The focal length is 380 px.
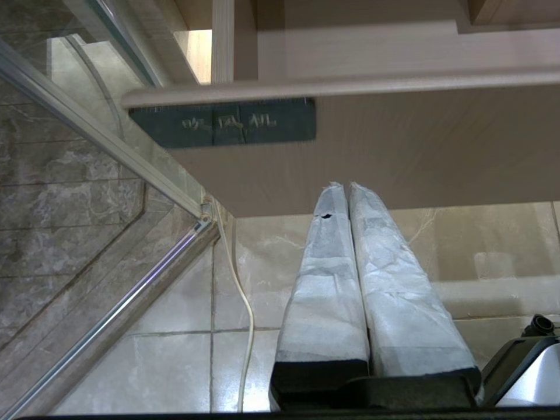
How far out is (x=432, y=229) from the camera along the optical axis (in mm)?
595

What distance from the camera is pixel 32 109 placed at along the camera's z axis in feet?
2.262

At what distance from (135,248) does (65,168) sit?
0.191 meters

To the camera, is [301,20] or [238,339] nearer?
[301,20]

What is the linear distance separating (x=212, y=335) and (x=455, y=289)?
380 mm

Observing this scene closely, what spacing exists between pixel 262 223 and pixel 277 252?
0.177 feet

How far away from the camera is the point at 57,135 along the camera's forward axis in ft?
2.213

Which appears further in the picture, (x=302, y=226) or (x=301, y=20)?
(x=302, y=226)

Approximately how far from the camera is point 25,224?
2.087 ft

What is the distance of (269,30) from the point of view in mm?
424

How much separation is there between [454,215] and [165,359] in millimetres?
500

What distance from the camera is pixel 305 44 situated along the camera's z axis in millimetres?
416

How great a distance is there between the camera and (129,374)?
0.576m

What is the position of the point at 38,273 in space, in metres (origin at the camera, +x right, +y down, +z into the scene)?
(-0.365, 0.097, 0.613)

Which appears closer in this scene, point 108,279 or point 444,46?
point 444,46

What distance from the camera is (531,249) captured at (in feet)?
1.877

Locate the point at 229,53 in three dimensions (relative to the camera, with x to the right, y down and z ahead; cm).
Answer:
(-3.8, -11.9, 29.6)

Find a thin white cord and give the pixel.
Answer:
[251, 326]

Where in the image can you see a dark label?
(222,122)
